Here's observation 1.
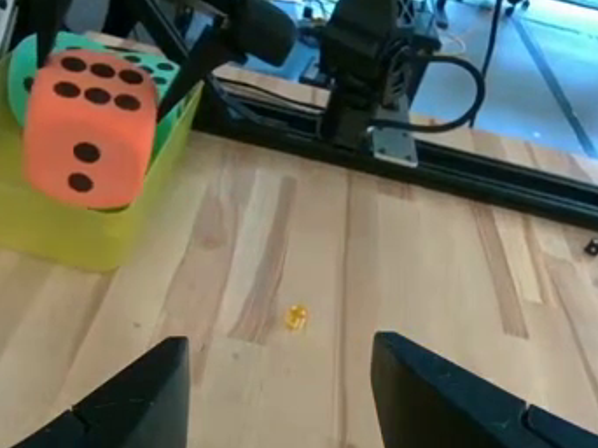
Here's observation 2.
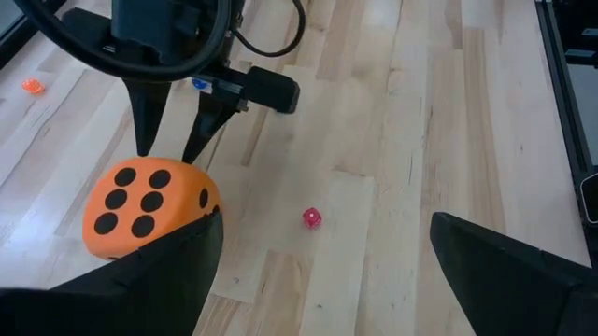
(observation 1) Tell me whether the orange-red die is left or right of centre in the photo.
left
